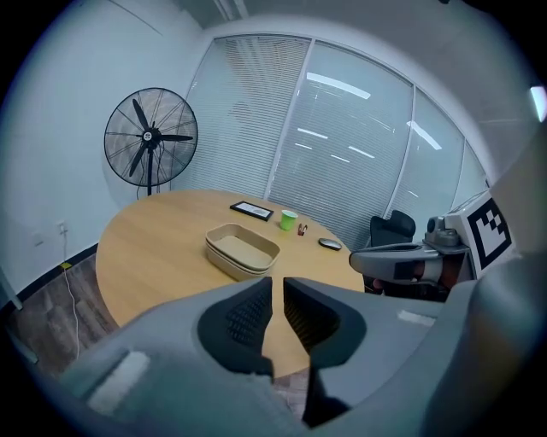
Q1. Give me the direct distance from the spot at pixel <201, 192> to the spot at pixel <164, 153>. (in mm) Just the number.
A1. 573

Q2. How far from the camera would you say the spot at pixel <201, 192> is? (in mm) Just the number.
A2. 700

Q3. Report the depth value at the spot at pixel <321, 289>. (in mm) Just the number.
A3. 77

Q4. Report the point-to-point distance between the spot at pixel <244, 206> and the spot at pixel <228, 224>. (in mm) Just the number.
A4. 341

